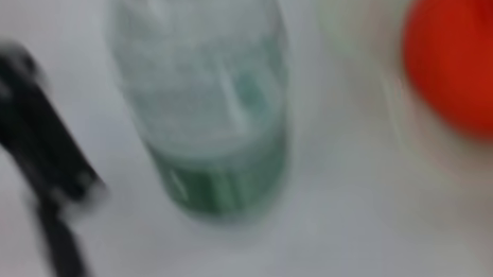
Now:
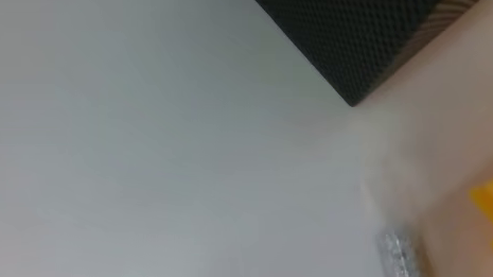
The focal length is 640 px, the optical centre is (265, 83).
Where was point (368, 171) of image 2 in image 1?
out of view
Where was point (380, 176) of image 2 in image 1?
out of view
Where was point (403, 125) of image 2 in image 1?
out of view
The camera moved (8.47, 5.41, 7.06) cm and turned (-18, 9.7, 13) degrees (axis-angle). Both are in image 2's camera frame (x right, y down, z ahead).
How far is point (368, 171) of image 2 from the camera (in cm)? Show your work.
Same point in image 1: out of view, so can't triangulate
Depth by eye ≈ 21.4 cm
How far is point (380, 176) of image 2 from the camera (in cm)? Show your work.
Same point in image 1: out of view, so can't triangulate
Depth by eye ≈ 21.4 cm
